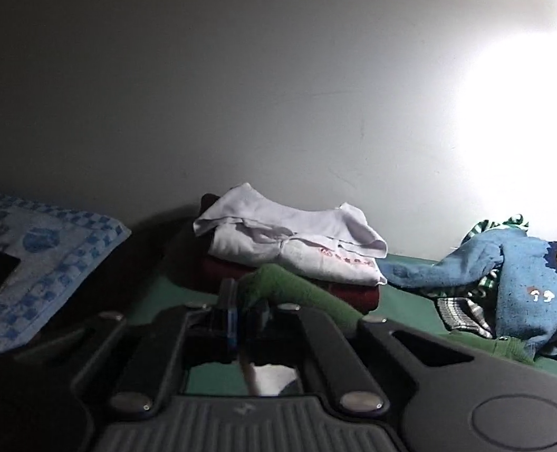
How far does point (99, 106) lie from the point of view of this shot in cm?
66.3
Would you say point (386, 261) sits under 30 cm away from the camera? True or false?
False.
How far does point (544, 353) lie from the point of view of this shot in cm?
54.4
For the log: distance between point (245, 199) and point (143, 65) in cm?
30.3
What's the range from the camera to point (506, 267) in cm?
60.1
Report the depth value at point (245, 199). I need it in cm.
64.7
